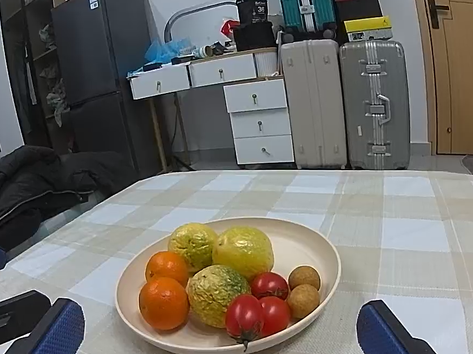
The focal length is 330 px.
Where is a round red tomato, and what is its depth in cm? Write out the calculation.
Location: (245, 315)
Endpoints: (232, 336), (259, 302)
Size in pixels = √((259 - 232)² + (336 - 302)²) = 43 px
Physical size ≈ 3.1 cm
Depth = focal length × physical size / size in pixels = 330 × 3.1 / 43 = 23.8 cm
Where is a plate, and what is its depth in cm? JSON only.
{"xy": [296, 244], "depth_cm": 34.3}
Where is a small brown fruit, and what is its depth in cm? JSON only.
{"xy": [302, 300], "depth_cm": 24.2}
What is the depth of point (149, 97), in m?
2.593
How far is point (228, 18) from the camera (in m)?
2.416
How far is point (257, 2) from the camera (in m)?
1.849
